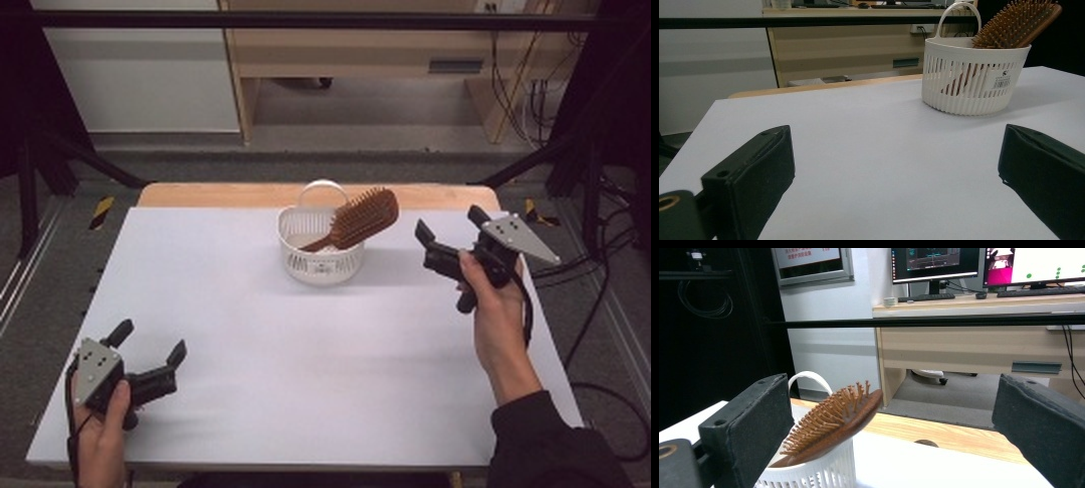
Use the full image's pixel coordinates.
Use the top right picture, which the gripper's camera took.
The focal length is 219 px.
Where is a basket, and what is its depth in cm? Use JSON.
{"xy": [974, 75], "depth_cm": 30.1}
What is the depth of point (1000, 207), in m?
0.186
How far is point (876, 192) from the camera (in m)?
0.200
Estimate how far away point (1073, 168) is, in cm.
6.3
